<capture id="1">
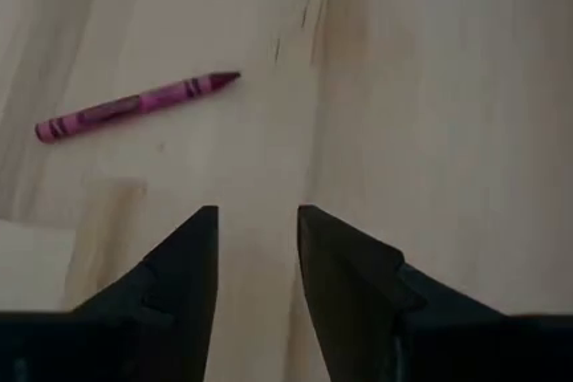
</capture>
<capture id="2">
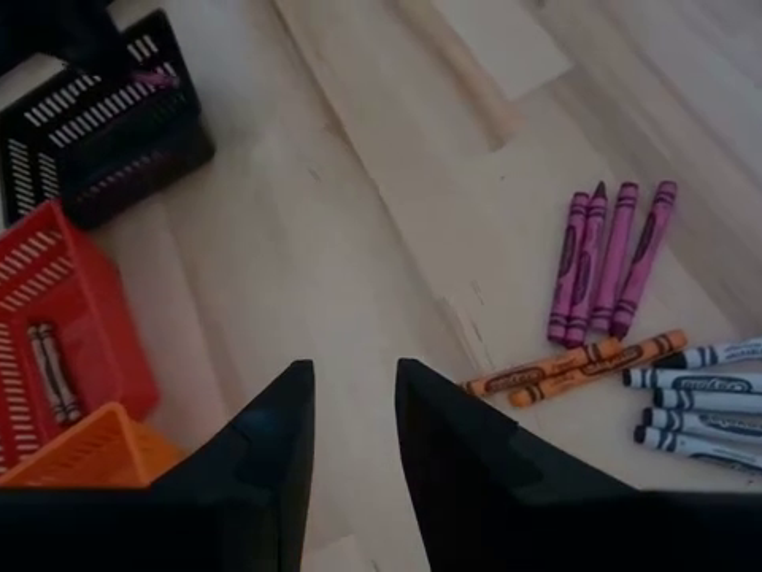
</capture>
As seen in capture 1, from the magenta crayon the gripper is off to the right.
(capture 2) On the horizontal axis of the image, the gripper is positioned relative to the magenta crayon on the left.
